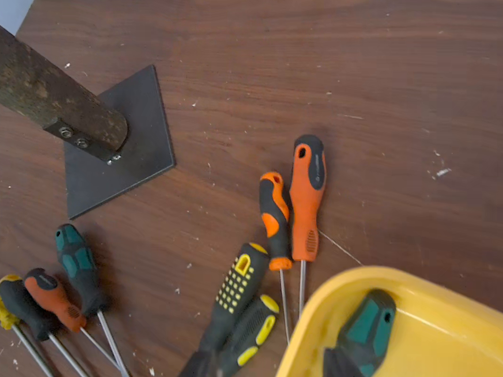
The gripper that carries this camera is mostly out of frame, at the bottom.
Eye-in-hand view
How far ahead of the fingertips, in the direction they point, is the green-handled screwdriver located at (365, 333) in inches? 3.4 inches
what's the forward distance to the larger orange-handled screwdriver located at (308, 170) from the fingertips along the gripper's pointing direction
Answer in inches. 7.4 inches
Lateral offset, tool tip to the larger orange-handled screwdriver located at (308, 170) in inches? 1.5 inches right
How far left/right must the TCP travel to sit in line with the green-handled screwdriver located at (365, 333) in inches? 2.6 inches right
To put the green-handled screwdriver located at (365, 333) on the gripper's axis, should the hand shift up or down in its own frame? down
